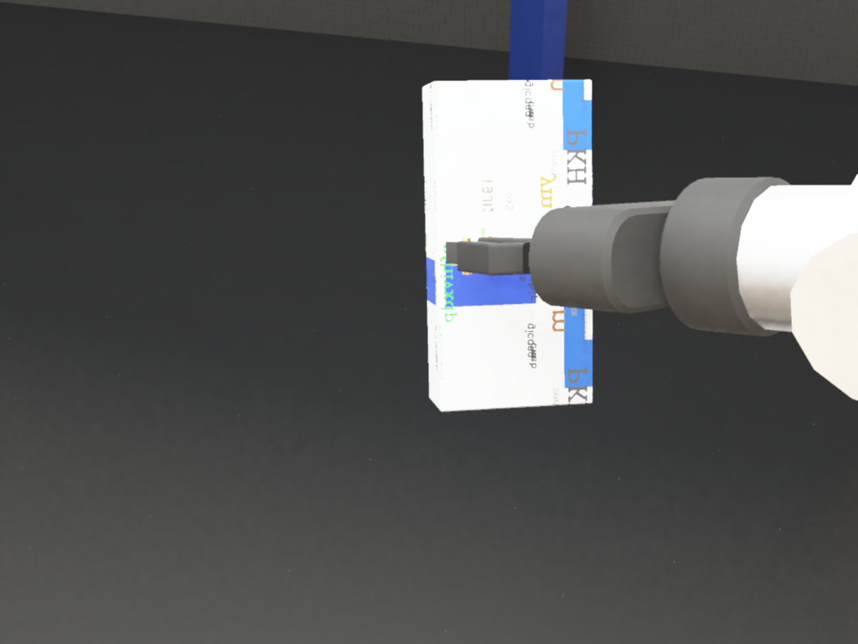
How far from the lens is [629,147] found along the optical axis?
9.000 ft

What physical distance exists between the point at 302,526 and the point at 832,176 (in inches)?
60.01

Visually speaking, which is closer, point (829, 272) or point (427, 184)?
point (829, 272)

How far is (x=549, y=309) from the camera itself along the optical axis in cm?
64.5

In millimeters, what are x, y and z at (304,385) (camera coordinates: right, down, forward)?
(-226, 115, 2088)

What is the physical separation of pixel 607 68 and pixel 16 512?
1942 mm

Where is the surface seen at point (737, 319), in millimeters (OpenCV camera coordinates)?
(140, -1, 521)

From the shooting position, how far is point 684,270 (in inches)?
20.70

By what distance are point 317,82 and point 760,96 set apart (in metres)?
1.148

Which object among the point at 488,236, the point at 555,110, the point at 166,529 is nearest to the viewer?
the point at 488,236

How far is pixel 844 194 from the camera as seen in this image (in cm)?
48.9

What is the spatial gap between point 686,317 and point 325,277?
1.839m

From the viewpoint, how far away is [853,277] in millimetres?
448

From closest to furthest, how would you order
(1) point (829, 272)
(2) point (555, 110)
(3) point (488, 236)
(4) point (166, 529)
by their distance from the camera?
(1) point (829, 272), (3) point (488, 236), (2) point (555, 110), (4) point (166, 529)

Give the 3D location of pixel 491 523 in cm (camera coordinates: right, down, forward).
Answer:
(9.9, 31.9, 181.8)

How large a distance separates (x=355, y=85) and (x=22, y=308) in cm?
112.9

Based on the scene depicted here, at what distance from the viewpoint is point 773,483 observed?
1.875 m

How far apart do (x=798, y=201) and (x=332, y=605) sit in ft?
4.350

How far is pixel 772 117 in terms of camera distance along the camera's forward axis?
2843mm

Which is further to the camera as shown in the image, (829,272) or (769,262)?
(769,262)

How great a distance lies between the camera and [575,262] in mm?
526

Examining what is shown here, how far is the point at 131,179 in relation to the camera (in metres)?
2.669

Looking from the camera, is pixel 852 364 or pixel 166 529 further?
pixel 166 529
